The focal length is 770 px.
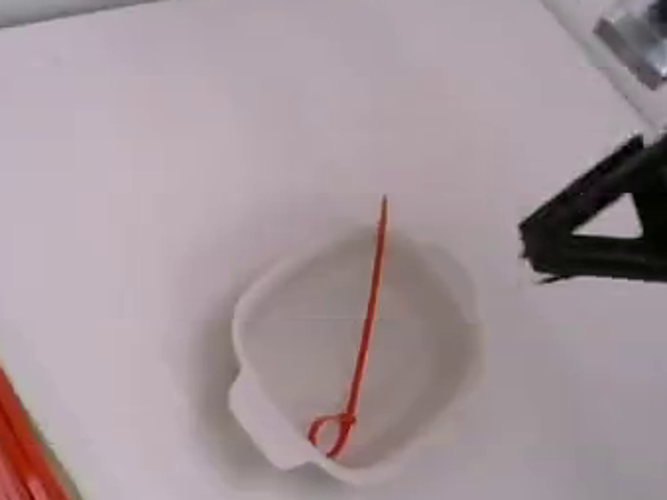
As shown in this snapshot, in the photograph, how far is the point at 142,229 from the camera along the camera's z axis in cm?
50.2

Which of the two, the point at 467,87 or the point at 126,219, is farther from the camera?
the point at 467,87

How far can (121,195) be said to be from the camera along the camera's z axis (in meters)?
0.506

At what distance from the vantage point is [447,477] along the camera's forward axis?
0.531 meters

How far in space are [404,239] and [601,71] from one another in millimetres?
557

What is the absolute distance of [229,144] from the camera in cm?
58.4

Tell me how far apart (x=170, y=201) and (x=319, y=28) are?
0.281 m

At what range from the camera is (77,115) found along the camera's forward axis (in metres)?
0.522

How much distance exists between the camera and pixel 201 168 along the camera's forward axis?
1.828 feet

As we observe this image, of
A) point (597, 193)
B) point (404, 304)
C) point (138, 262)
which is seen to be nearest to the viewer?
point (597, 193)

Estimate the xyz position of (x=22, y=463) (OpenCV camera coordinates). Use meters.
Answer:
(-0.158, 0.108, 0.376)

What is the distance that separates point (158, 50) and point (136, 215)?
6.38 inches

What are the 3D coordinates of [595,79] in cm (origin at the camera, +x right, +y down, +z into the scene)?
(32.3, -21.1, 97.7)

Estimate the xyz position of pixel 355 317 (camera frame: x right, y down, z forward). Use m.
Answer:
(0.015, 0.049, 0.556)

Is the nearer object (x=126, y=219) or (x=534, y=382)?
(x=126, y=219)

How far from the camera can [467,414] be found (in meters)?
0.572

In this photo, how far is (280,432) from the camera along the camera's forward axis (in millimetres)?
431

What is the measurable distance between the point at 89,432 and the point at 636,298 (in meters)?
0.563

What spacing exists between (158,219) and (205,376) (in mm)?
114

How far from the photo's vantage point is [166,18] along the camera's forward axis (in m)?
0.621

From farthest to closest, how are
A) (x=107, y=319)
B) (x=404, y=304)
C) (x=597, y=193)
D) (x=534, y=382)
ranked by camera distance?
(x=534, y=382)
(x=404, y=304)
(x=107, y=319)
(x=597, y=193)

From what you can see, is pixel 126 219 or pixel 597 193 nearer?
pixel 597 193

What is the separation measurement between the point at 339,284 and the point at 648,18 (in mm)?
289
